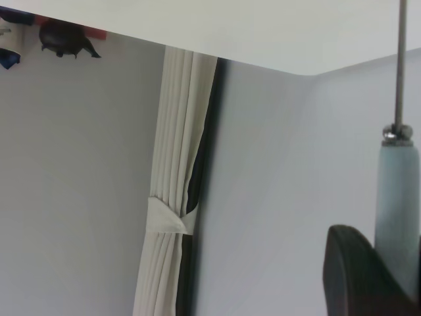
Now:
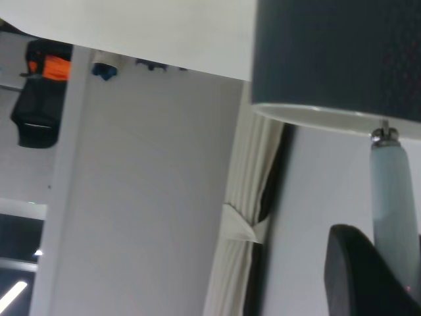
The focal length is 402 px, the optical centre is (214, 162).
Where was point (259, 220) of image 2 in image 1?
[187, 211]
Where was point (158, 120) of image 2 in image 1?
[70, 112]
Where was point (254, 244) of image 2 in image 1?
[184, 236]
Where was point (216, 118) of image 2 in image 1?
[135, 109]
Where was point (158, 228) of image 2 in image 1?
[76, 229]
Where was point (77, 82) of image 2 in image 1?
out of view
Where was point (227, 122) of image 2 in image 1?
[147, 112]
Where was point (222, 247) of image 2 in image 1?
[149, 243]
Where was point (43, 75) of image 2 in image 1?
out of view
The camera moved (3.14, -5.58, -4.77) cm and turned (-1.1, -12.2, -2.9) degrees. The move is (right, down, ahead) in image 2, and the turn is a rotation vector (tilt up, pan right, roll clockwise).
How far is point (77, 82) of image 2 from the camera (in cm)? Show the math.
Same point in image 1: out of view, so can't triangulate
Depth ≈ 143.0 cm
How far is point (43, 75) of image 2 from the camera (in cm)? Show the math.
Same point in image 1: out of view, so can't triangulate
Depth ≈ 300.0 cm
